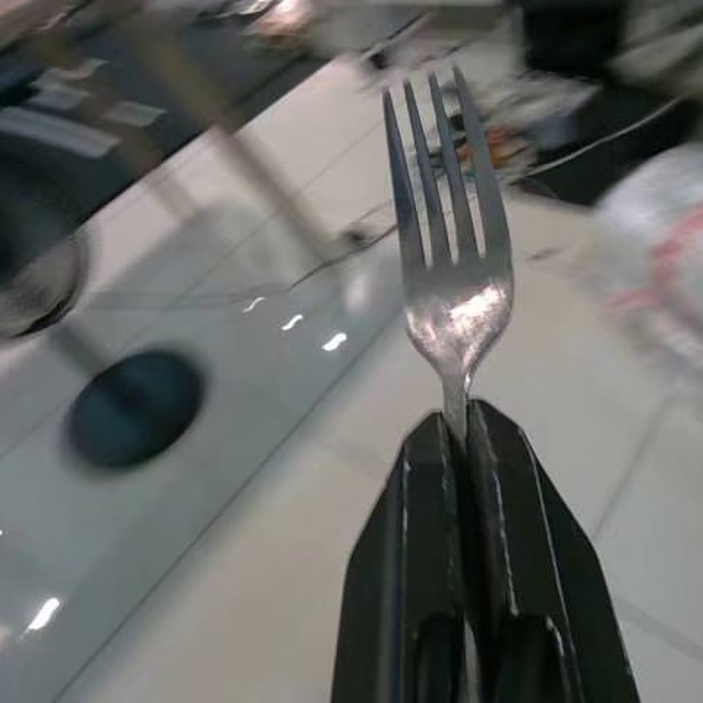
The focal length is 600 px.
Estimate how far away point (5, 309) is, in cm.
93.8
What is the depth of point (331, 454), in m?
1.035
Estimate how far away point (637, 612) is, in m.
0.760
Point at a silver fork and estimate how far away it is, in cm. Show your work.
Position in the image: (457, 296)
Opposite edges: (402, 265), (509, 253)
Apparent size = √((509 - 402)² + (265 - 253)²) = 108 px
True size ≈ 2.3 cm
Distance from the camera = focal length · true size / apparent size = 600 · 2.3 / 108 = 12.8 cm
